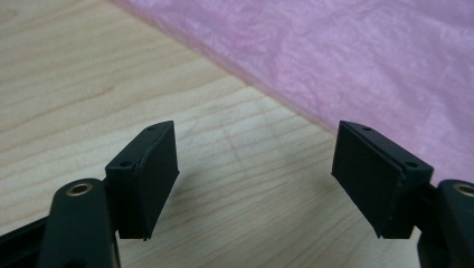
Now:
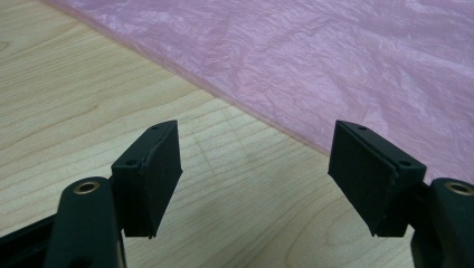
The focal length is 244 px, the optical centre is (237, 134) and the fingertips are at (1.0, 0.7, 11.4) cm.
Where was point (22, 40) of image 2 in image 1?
[32, 9]
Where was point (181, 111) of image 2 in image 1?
[209, 99]
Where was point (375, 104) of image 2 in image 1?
[438, 103]
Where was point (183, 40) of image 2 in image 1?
[212, 17]
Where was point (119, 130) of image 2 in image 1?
[136, 117]
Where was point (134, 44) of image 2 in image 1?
[156, 19]
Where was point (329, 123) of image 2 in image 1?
[382, 122]
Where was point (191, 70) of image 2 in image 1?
[222, 53]
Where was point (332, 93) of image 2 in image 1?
[386, 88]
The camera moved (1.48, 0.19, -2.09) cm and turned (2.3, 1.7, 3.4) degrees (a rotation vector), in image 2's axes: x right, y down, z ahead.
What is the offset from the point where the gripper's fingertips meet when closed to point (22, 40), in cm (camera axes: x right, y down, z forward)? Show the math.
Match in image 1: (32, 9)
Lens distortion: small
With the camera's turn undone = (32, 9) rotated by (-2.3, -1.7, -3.4) degrees = (16, 31)
Shift in y = 31 - 40 = -9 px, too small to triangulate
Estimated depth: about 18.5 cm
Right of the camera = (x - centre x) * depth / focal length = (22 - 237) * 18.5 / 244 = -16.3 cm
Down from the camera = (y - centre y) * depth / focal length = (40 - 134) * 18.5 / 244 = -7.1 cm
From the fingertips = (right, down, depth) - fingertips = (-16.3, -7.1, 18.5) - (1.0, 0.7, 11.4) = (-17.3, -7.8, 7.1) cm
Between the fingers? no
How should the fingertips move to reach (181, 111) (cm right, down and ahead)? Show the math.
Match in image 1: (209, 99)
Lens distortion: small
With the camera's turn undone = (209, 99) rotated by (-2.3, -1.7, -3.4) degrees = (200, 111)
Shift in x = 200 - 181 = 19 px
Pixels from centre = 200 - 237 = -37 px
Depth = (focal length * move right - pixels from centre * move ahead) / shift = (244 * 1.48 - (-37) * (-2.09)) / 19 = (361.12 - 77.33) / 19 = 283.79 / 19 = 14.9 cm
Right of the camera = (x - centre x) * depth / focal length = (181 - 237) * 14.9 / 244 = -3.4 cm
Down from the camera = (y - centre y) * depth / focal length = (111 - 134) * 14.9 / 244 = -1.4 cm
From the fingertips = (right, down, depth) - fingertips = (-3.4, -1.4, 14.9) - (1.0, 0.7, 11.4) = (-4.4, -2.1, 3.5) cm
Between the fingers? no
